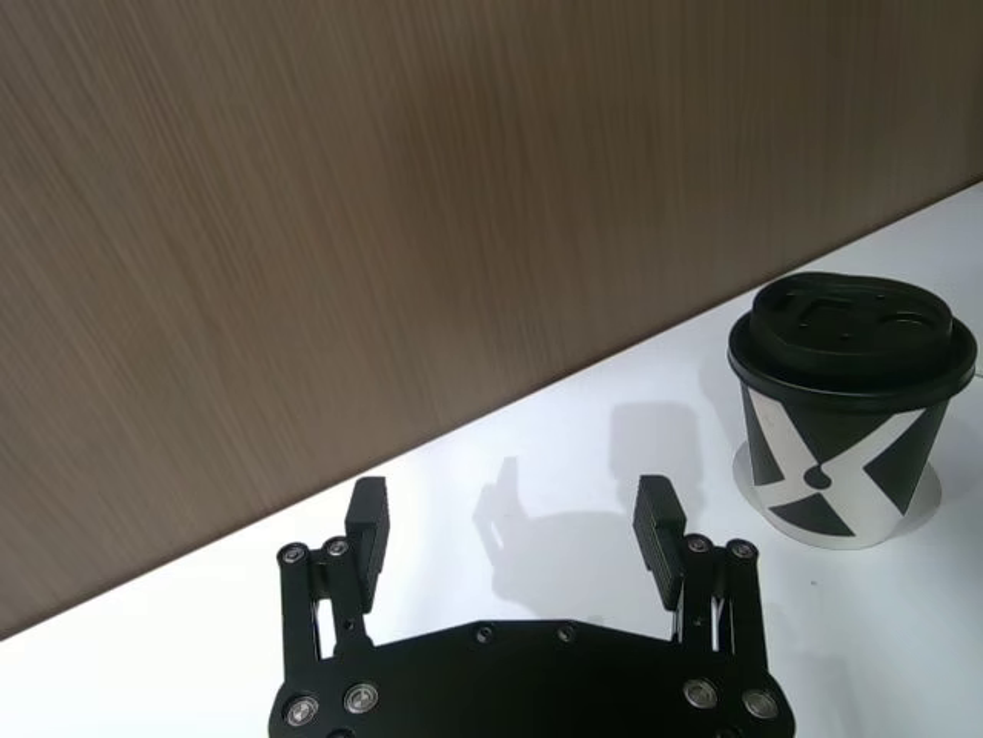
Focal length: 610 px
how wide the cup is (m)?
0.086 metres
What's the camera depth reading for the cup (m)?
0.214 metres
